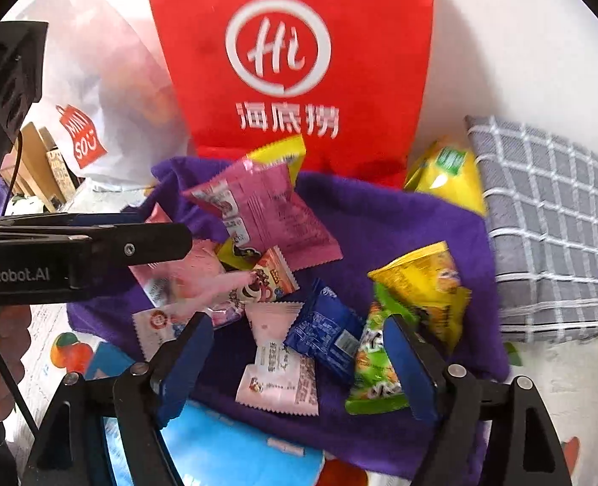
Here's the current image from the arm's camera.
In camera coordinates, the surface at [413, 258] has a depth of 7.6 inches.
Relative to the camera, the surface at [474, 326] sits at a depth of 5.9 inches.
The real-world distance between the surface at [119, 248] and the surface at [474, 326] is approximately 8.5 inches.
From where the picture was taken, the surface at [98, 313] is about 6.6 inches away.
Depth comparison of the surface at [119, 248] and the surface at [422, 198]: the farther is the surface at [422, 198].
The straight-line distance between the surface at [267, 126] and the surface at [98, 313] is 8.8 inches.
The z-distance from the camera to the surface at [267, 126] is 8.6 inches.
